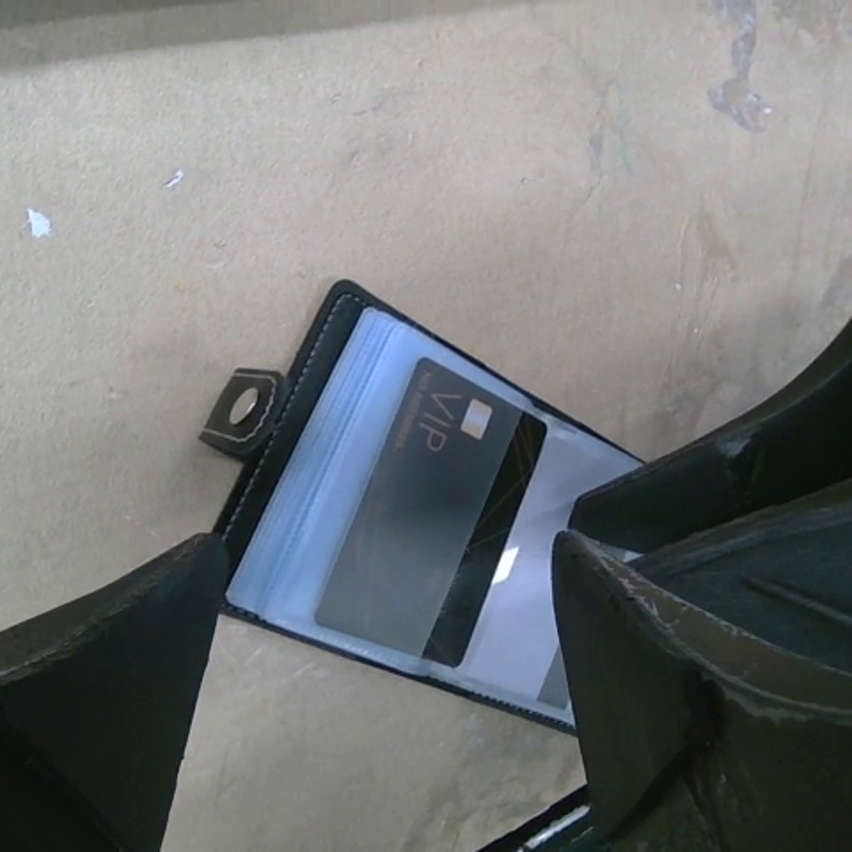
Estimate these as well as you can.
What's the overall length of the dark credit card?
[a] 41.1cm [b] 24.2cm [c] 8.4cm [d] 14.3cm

[c] 8.4cm

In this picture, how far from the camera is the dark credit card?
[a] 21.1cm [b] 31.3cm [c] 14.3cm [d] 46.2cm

[a] 21.1cm

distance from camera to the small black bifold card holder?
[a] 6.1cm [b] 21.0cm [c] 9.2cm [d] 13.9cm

[b] 21.0cm

